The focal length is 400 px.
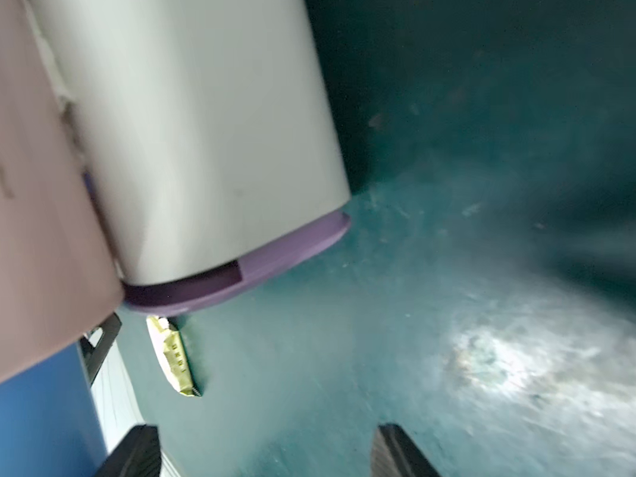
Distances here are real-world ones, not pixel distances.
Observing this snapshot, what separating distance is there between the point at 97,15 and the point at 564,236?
11.1 centimetres

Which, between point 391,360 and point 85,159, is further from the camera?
point 391,360

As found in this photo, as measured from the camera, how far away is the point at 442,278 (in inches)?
4.92

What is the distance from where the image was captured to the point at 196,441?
38.7 cm

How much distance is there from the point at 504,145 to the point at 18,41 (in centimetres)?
11.4

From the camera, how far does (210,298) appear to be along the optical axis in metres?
0.10

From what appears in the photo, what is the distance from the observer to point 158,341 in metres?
0.35

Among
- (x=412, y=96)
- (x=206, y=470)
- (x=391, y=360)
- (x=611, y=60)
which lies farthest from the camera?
(x=206, y=470)

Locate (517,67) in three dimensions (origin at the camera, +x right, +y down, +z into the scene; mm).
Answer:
(41, -34, 94)

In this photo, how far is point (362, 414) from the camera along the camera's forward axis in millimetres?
174

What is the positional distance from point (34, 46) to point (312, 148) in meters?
0.07

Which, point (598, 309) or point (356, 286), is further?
point (356, 286)

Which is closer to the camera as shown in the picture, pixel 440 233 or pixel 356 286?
pixel 440 233

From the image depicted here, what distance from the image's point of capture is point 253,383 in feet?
0.80

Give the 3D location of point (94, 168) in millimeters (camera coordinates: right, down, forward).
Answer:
(-56, -17, 92)

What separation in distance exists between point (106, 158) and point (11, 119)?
0.070 feet

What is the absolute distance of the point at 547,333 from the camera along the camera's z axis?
0.11 metres

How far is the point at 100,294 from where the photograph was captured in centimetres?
9.2

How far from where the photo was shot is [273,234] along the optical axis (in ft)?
0.32

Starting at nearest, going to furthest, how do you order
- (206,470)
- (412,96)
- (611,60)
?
(611,60) → (412,96) → (206,470)

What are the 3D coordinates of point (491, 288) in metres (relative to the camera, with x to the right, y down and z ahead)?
(0.044, 0.012, 0.115)

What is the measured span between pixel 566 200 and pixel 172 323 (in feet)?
0.98

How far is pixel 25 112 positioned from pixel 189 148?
3.8 centimetres
